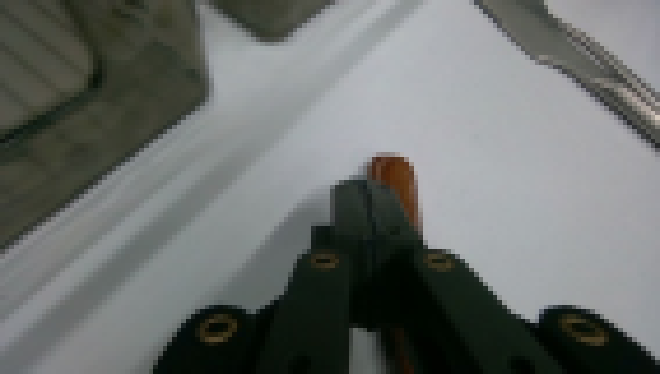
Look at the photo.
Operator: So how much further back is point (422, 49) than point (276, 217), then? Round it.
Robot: 5 cm
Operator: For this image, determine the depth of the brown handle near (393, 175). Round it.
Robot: 11 cm
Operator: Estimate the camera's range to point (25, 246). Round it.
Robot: 10 cm
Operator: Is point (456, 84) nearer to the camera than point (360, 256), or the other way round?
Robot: point (360, 256)
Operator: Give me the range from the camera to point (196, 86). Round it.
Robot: 12 cm
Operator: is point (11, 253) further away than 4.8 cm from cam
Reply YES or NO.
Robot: YES
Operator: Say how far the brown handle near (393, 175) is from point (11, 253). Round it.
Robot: 12 cm
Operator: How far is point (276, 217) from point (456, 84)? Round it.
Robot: 10 cm
